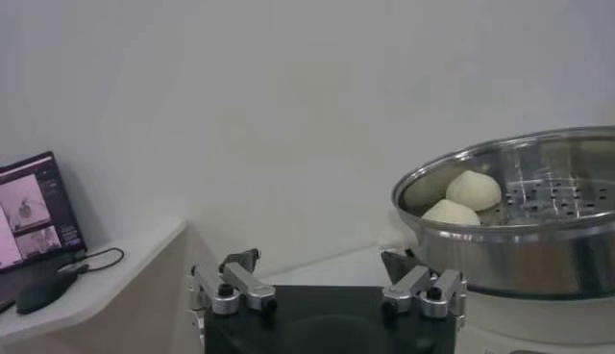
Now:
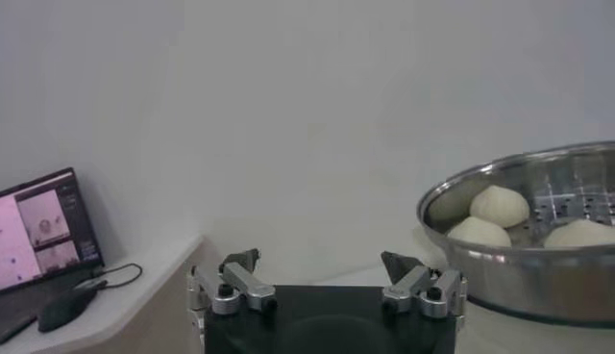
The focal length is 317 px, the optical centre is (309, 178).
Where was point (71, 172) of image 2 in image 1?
[51, 156]
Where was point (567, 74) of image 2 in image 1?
[544, 64]
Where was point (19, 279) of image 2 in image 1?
[0, 264]
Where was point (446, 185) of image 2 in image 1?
[422, 170]
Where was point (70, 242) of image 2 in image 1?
[51, 228]
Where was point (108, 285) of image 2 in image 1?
[89, 268]
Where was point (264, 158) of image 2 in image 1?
[248, 144]
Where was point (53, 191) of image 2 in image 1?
[32, 176]
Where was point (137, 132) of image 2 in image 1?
[119, 116]
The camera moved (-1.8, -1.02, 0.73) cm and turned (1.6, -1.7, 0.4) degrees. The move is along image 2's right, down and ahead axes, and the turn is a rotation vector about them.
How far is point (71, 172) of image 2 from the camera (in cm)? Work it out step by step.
In image 1: (51, 156)
Lens distortion: small
Without the rotation = (51, 156) rotated by (-1.6, 1.7, -0.4) degrees = (67, 167)
Disparity in y = 167 − 172 = -5 px, too small to triangulate
Depth ≈ 73.0 cm
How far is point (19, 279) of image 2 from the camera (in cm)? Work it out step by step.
In image 1: (0, 264)
Lens distortion: small
Without the rotation = (0, 264) rotated by (-1.6, 1.7, -0.4) degrees = (16, 273)
Disparity in y = 273 − 279 = -6 px, too small to triangulate
Depth ≈ 77.0 cm
